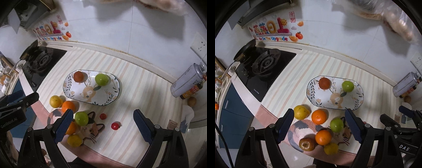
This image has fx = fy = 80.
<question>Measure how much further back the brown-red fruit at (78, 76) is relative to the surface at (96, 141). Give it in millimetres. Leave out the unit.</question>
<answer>75</answer>
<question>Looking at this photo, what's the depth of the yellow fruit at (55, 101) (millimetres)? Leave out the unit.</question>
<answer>314</answer>
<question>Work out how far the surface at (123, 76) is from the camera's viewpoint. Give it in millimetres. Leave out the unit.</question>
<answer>388</answer>
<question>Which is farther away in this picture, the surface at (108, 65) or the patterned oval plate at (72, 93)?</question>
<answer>surface at (108, 65)</answer>
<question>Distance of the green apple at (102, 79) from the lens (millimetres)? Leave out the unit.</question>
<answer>331</answer>
